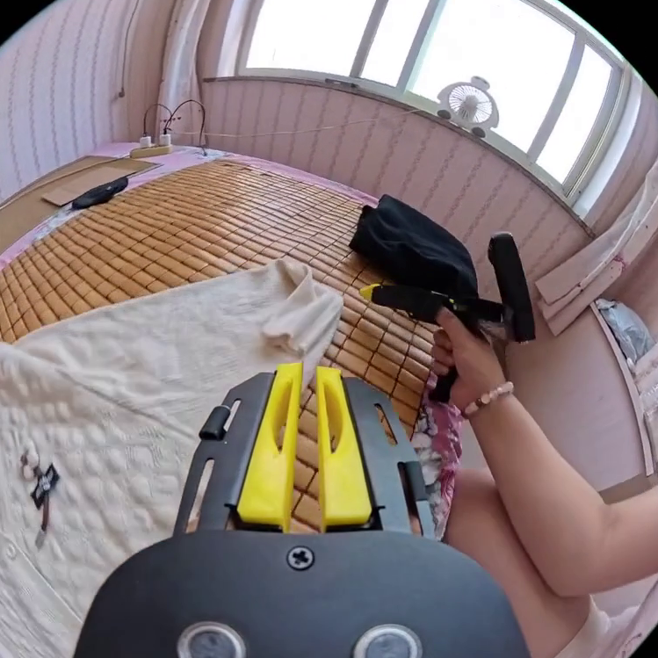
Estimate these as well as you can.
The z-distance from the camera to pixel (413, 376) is 33.8 centimeters.
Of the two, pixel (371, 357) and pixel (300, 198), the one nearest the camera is pixel (371, 357).
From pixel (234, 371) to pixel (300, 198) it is 53.7 centimeters.
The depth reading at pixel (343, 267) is 43.2 centimeters.
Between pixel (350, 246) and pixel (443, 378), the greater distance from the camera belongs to pixel (350, 246).
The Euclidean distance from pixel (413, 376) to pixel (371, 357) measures 6.8 centimeters.
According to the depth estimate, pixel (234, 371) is 24.6 centimeters from the camera.
